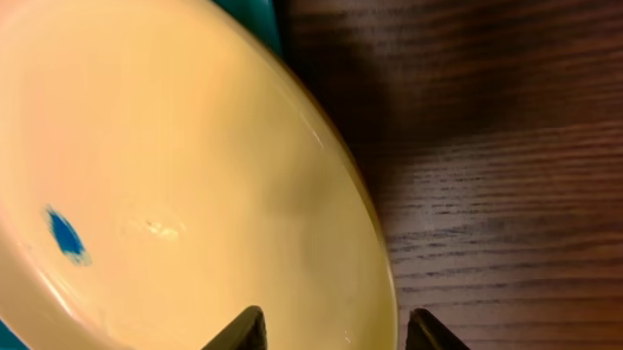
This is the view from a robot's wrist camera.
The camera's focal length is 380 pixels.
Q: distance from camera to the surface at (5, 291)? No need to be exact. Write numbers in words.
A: eighteen centimetres
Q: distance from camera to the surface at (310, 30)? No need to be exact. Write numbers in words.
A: eleven centimetres
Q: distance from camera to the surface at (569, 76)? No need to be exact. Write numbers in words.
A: ten centimetres
